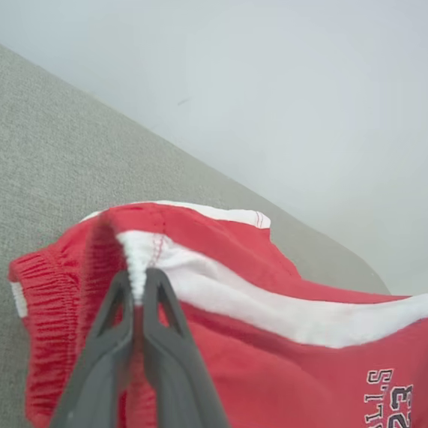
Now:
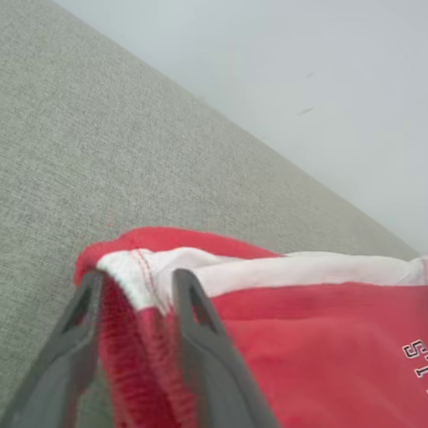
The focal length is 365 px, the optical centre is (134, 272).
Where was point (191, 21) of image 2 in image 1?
[71, 25]
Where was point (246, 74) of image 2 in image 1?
[126, 70]
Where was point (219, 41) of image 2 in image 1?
[98, 42]
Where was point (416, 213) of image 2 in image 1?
[287, 182]
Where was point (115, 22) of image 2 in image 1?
[1, 27]
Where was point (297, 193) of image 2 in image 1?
[167, 163]
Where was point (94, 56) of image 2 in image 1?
out of view
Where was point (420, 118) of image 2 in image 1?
[274, 101]
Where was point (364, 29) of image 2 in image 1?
[216, 28]
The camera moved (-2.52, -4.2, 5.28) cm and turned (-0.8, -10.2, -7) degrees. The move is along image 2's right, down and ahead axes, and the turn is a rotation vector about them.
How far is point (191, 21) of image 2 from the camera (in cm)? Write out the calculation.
Match in image 1: (71, 25)
Lens distortion: too large to triangulate
Depth by eye ~ 40.7 cm
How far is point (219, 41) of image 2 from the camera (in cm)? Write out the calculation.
Match in image 1: (98, 42)
Lens distortion: too large to triangulate
Depth by eye ~ 42.1 cm
